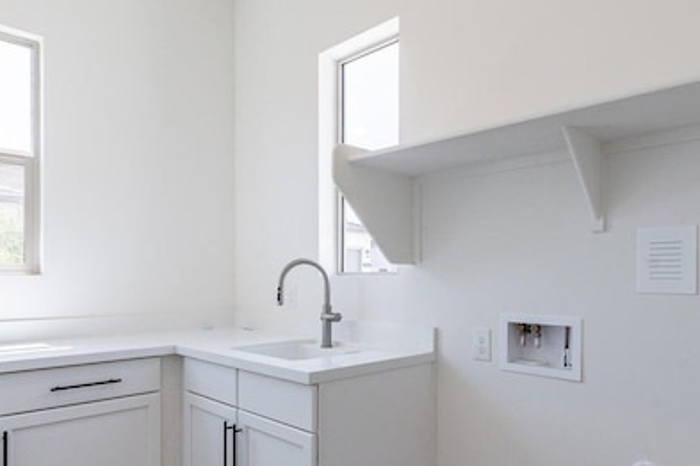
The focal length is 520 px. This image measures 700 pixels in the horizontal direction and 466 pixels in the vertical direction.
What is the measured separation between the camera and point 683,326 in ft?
4.34

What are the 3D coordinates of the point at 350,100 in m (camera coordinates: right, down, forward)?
(0.02, -0.65, 2.68)

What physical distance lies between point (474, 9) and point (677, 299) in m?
1.29

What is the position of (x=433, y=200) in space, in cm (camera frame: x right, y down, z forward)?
(34, -13, 205)

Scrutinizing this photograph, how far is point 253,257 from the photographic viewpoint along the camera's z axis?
309cm

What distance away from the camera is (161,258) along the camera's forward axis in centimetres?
299

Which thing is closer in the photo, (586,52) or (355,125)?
(586,52)

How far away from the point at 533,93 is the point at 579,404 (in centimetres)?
106

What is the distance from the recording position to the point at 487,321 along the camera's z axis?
1.83 m

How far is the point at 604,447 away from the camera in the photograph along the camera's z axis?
1463 millimetres

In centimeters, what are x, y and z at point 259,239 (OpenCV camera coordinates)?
(-50, 5, 305)

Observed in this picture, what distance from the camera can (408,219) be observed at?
210 cm

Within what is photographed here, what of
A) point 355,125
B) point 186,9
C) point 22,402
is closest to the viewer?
point 22,402

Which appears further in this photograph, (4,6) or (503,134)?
(4,6)

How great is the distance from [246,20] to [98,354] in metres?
2.09

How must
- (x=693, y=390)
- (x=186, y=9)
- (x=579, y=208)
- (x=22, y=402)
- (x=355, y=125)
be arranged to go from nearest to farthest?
(x=693, y=390) → (x=579, y=208) → (x=22, y=402) → (x=355, y=125) → (x=186, y=9)

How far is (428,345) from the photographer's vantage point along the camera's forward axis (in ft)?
6.58

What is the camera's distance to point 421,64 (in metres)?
2.20

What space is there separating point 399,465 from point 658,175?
131cm

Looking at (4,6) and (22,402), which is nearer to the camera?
(22,402)

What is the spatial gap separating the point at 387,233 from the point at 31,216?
1.76m

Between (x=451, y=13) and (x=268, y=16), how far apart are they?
4.43ft

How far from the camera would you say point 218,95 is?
3289 mm
